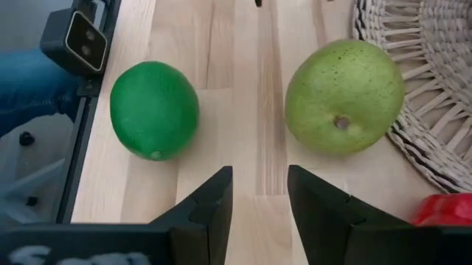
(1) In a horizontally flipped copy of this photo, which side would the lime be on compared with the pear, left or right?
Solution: Right
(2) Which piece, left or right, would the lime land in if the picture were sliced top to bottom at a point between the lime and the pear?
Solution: Left
